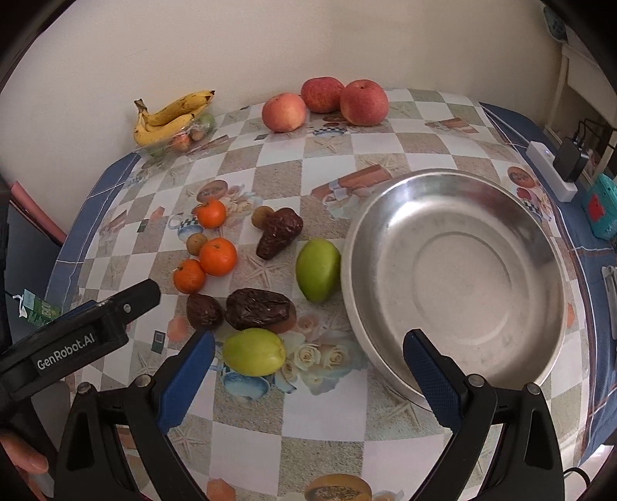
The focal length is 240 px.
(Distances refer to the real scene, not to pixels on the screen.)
From pixel (380, 349) to pixel (464, 279) it is 110 mm.
Pixel (464, 279) has a depth from the camera of 185 mm.
Between pixel (481, 142) and pixel (204, 151), the one more in the foreground is pixel (481, 142).
Seen from the camera, pixel (204, 275) lies at a depth of 227 mm.
Checking pixel (188, 97) against pixel (306, 439), the one with less depth is pixel (306, 439).
Measured in 3D, the distance from pixel (204, 151) to pixel (481, 142) is 475 mm.
Seen from the camera, pixel (380, 349) lies at a depth of 153 mm.
